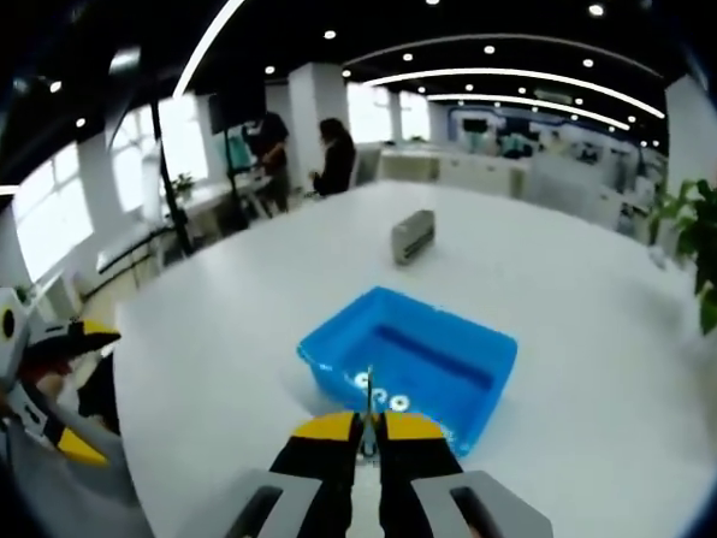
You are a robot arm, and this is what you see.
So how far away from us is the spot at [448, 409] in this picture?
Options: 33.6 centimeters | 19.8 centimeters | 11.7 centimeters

19.8 centimeters

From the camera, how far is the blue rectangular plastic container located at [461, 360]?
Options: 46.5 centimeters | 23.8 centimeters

23.8 centimeters

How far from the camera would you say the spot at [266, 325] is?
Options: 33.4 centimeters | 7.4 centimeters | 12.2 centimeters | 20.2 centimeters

33.4 centimeters

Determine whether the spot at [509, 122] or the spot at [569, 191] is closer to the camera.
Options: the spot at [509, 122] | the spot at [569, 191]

the spot at [569, 191]

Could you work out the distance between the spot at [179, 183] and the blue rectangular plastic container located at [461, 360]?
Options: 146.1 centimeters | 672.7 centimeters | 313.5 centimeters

313.5 centimeters

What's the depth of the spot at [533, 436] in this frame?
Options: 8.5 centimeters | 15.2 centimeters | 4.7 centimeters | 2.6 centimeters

15.2 centimeters

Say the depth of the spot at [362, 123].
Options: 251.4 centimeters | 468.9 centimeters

468.9 centimeters

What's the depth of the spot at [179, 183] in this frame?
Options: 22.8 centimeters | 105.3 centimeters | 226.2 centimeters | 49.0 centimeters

226.2 centimeters

